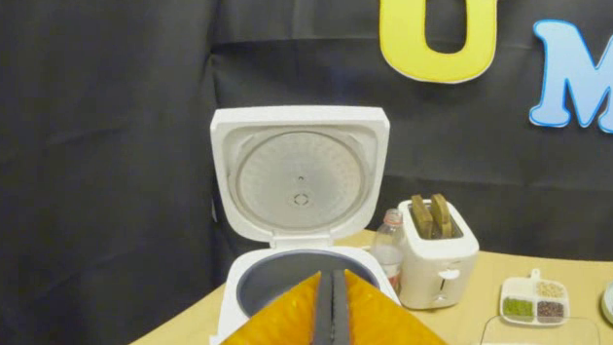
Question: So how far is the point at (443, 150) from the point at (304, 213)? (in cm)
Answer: Straight line: 48.0 cm.

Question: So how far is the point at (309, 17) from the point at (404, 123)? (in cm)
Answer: Straight line: 46.6 cm.

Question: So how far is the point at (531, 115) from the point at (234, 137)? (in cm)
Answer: Straight line: 73.8 cm.

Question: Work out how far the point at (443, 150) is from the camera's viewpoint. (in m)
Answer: That's 0.795 m.

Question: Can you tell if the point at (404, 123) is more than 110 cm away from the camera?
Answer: No

